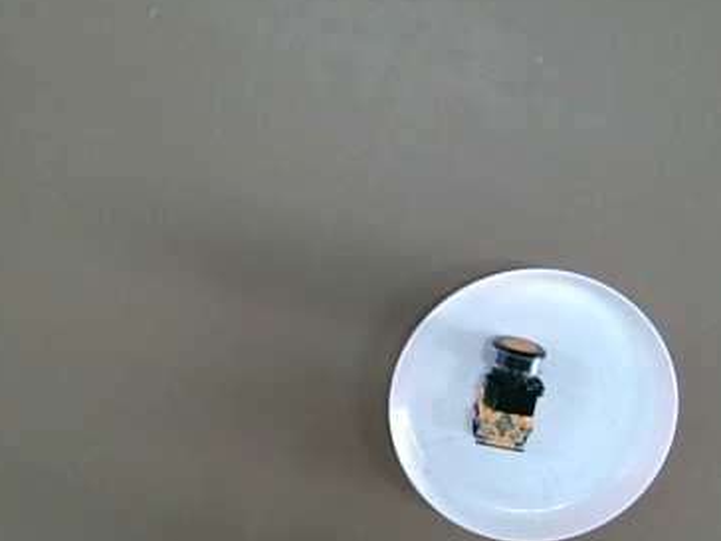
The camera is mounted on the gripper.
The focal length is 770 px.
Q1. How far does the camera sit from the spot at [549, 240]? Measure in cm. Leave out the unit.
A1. 49.0

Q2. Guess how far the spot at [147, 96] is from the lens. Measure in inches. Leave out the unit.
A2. 19.4

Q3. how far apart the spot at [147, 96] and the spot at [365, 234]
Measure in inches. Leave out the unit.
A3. 6.4

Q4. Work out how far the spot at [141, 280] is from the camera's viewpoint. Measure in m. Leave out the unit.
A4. 0.510

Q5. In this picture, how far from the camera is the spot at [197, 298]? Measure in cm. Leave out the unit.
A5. 50.9

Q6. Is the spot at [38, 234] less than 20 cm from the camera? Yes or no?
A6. No.

